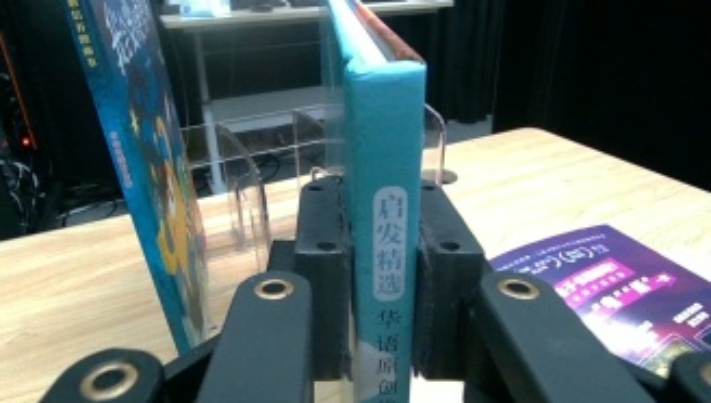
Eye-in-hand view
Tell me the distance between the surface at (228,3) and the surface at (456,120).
around 5.5 feet
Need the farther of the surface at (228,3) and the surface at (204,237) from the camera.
the surface at (228,3)
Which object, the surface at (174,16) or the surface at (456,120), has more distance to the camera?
the surface at (456,120)
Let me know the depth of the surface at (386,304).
around 0.3 feet
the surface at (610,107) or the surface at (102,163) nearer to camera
the surface at (610,107)
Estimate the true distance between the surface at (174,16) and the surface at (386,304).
around 5.2 feet
